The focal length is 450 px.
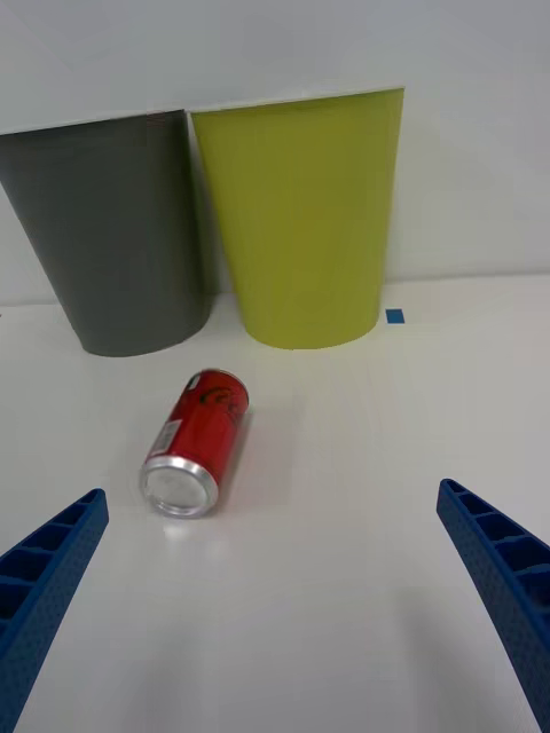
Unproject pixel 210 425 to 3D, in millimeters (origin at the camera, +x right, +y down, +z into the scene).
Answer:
(-40, 37, 303)

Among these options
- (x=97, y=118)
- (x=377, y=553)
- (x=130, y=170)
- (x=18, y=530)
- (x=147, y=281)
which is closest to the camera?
(x=377, y=553)

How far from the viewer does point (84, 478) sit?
0.339m

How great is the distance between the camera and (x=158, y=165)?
1.353 ft

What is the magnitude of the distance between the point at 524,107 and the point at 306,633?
0.562 m

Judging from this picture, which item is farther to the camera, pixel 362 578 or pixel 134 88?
pixel 134 88

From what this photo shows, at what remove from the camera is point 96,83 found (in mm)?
512

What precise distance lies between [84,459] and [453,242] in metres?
0.501

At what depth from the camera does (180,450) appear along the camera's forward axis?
0.277 metres

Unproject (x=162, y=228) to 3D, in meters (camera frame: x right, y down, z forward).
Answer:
(-0.106, -0.139, 0.442)

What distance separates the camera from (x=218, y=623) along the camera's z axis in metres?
0.235

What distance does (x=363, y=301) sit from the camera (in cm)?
46.2

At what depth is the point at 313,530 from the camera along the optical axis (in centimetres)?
28.0

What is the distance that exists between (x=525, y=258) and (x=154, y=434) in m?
0.515

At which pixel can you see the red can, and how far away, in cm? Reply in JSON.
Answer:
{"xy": [197, 456], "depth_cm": 27.8}

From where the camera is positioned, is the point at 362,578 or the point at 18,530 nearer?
the point at 362,578

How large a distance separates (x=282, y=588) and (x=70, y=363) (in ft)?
1.187

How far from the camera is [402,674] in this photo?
206 mm
